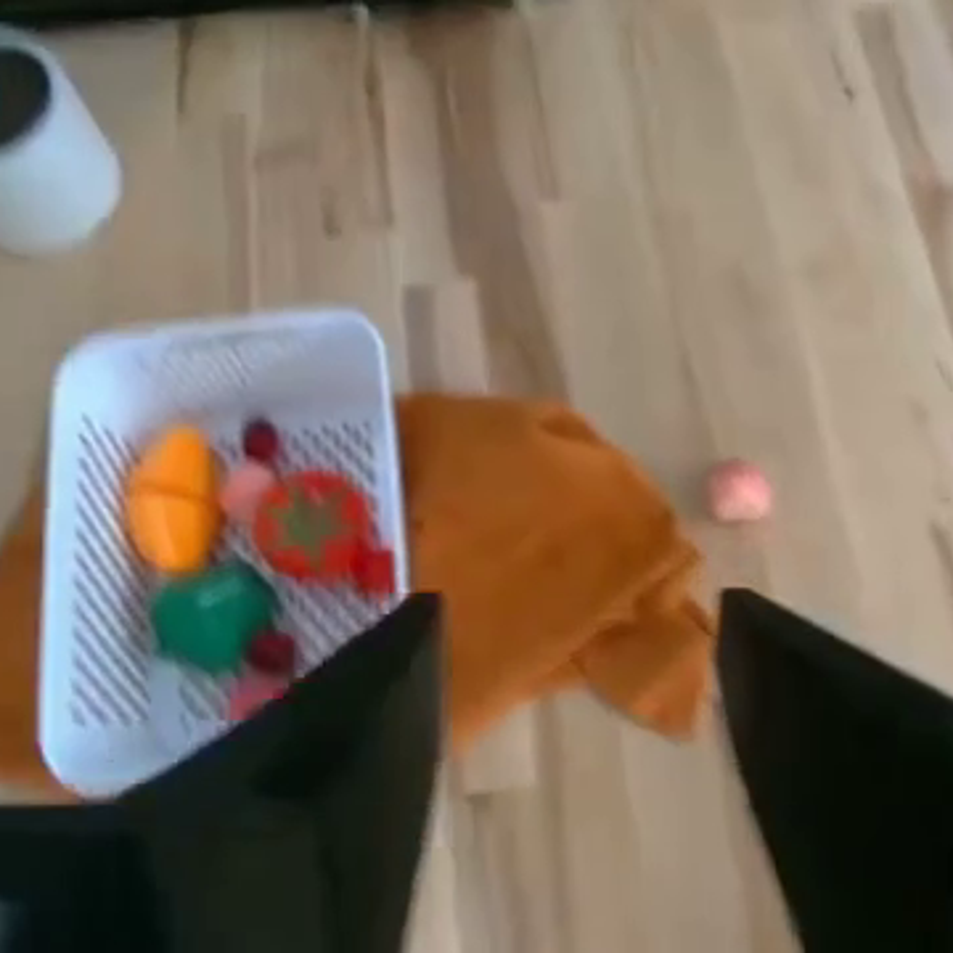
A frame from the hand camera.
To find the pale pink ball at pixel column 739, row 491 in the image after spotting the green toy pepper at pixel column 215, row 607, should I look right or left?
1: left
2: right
2: right
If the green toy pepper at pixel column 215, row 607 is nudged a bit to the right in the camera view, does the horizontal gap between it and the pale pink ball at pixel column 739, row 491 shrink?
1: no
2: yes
2: yes
